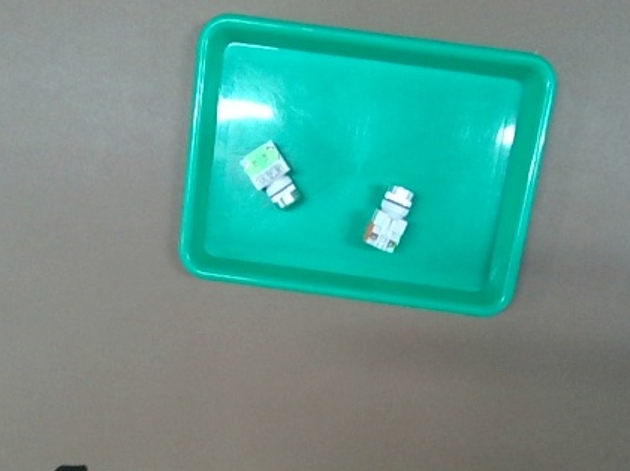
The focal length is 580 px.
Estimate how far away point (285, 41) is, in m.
0.550
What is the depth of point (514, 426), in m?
0.633
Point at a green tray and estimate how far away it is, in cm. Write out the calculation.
Position in the image: (367, 112)
Edges: (190, 143), (532, 188)
Size in the image = sqrt((532 - 190)**2 + (188 - 143)**2) = 345 px
True size ~ 33.3 cm
Depth = focal length * true size / size in the image = 580 * 33.3 / 345 = 56.0 cm
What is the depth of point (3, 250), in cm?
61.2
